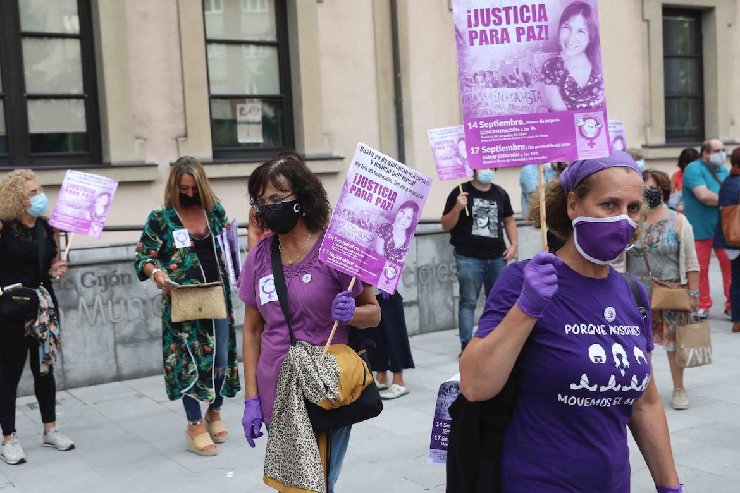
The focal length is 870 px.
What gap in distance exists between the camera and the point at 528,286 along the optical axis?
215 cm

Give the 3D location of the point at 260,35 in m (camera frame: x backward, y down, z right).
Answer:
(-9.93, -2.41, -1.25)

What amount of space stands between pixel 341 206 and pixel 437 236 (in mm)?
6135

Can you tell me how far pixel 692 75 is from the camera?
1375cm

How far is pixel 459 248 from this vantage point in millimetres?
7966

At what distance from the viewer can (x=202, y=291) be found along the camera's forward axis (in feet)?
18.7

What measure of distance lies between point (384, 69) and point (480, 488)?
8474 mm

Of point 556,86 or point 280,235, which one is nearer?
point 556,86

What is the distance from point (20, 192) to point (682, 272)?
449cm

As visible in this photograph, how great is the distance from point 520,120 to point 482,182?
4772 mm

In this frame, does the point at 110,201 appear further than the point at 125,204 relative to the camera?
No

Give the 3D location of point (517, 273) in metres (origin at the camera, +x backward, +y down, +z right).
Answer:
(-2.33, 0.07, 0.40)

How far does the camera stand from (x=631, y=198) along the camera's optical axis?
7.92ft

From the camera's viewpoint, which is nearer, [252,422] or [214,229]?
[252,422]

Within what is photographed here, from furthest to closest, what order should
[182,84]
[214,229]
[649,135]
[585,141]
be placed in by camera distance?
1. [649,135]
2. [182,84]
3. [214,229]
4. [585,141]

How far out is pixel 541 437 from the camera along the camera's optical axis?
7.63ft

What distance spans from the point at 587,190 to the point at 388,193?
3.56ft

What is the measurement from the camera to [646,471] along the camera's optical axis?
196 inches

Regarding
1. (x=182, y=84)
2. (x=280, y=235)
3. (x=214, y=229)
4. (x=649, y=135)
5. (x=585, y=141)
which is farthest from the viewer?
(x=649, y=135)

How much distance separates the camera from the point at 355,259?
3358 millimetres

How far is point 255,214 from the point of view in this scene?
3.62 m

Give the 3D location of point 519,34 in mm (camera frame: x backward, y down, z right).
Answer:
(-3069, -749, 528)

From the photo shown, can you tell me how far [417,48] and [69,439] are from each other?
6500 mm
